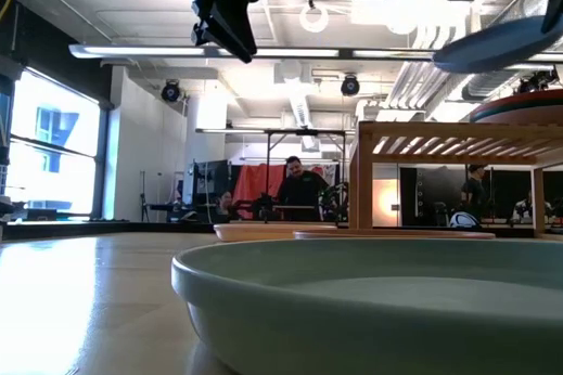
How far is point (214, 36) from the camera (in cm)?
51.3
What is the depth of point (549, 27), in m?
0.55
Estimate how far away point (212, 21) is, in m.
0.52
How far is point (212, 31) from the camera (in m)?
0.51
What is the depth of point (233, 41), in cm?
52.1
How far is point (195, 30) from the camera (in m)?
0.54
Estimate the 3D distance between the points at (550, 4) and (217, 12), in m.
0.49
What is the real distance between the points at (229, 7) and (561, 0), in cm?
47.6
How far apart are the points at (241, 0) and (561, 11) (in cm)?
46.8
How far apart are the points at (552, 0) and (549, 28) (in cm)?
4.0
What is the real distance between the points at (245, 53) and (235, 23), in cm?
4.7
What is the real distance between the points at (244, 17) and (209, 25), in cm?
6.1
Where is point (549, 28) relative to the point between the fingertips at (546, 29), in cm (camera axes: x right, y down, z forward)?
0.0, 0.2, -0.8
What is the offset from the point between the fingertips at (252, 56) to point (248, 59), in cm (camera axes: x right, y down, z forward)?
-0.7, 0.0, 0.8
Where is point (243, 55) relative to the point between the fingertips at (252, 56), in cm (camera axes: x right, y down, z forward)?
-1.4, -0.3, 0.5
